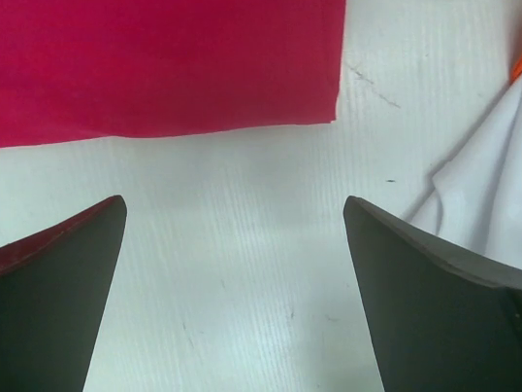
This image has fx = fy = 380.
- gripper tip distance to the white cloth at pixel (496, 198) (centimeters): 19
